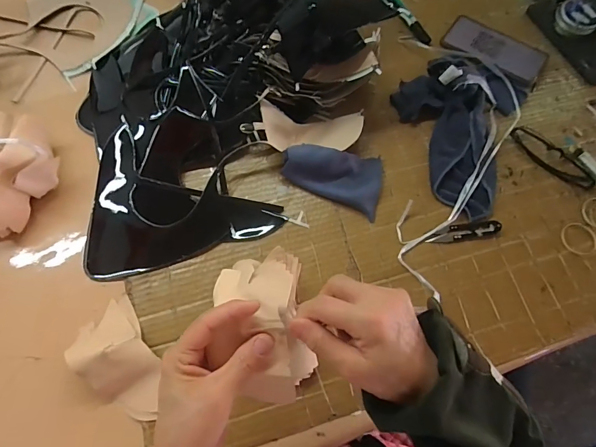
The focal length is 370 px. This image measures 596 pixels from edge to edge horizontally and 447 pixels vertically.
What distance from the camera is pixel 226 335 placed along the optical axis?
301mm

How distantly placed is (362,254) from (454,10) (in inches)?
19.02

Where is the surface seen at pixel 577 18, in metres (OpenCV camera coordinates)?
(0.465, -0.341, 0.601)

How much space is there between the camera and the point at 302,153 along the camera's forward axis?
495mm

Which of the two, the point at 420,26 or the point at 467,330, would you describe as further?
the point at 420,26

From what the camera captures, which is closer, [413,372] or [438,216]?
[413,372]

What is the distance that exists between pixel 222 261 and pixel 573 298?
46.3 cm

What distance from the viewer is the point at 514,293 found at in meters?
0.476

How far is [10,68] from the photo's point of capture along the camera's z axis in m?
0.610

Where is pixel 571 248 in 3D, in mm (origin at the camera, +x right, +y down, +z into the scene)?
(378, 34, 501)

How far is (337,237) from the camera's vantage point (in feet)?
1.631

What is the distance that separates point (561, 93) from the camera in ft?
1.911

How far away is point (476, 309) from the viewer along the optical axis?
47.3 centimetres

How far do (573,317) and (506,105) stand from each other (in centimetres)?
32.5

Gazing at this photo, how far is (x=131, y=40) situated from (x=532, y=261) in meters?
0.681

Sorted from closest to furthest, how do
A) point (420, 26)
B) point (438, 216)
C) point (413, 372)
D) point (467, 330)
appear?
1. point (413, 372)
2. point (467, 330)
3. point (438, 216)
4. point (420, 26)

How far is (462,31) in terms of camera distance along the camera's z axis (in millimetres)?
619

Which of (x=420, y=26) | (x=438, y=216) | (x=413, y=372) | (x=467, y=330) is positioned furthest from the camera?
(x=420, y=26)

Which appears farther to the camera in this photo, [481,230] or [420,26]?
[420,26]

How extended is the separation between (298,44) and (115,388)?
1.523ft

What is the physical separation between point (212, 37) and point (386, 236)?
379 mm

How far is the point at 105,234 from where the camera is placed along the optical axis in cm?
48.3

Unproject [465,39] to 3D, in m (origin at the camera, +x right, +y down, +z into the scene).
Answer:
(0.283, -0.311, 0.613)
